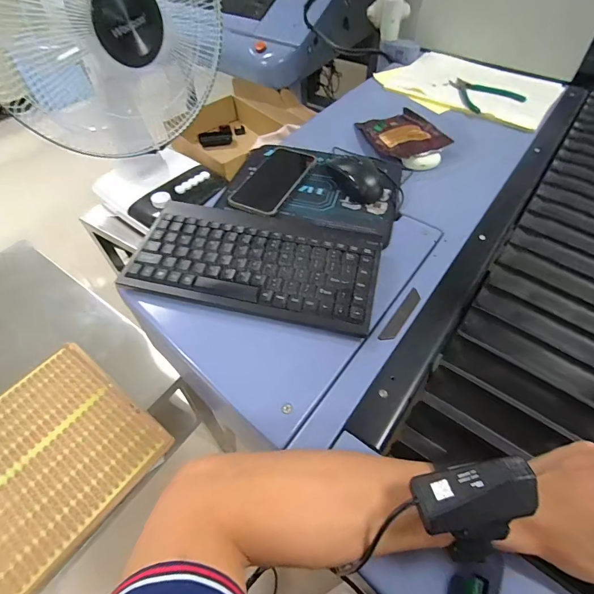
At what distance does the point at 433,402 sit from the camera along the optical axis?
0.364 metres

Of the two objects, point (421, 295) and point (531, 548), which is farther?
point (421, 295)

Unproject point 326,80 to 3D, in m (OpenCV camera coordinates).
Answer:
(0.190, -1.384, 2.245)

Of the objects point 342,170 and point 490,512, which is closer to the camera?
point 490,512

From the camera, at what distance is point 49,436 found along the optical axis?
587 millimetres

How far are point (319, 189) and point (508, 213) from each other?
0.892 feet

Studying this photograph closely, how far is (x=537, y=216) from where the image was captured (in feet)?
1.646

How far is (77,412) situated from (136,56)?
63.4cm

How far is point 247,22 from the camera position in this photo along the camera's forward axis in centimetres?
125.9

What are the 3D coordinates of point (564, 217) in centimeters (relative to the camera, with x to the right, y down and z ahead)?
(38.1, -11.3, 49.9)

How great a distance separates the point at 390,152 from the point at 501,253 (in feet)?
0.889

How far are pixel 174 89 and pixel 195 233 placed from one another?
542mm

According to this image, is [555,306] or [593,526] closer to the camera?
[593,526]

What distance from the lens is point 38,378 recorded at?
65.2 centimetres

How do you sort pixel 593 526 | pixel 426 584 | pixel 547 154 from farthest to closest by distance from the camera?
pixel 547 154
pixel 426 584
pixel 593 526

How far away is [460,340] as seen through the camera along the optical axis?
382 mm

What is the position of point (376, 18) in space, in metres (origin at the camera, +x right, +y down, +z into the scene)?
(0.189, -0.660, 0.833)

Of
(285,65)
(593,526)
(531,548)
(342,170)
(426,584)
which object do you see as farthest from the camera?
(285,65)

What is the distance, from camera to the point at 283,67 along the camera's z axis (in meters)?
1.328

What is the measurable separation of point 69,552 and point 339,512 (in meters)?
0.483

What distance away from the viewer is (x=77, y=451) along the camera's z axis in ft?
1.876

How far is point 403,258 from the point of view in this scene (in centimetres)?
45.8

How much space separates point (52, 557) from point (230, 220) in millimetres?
525
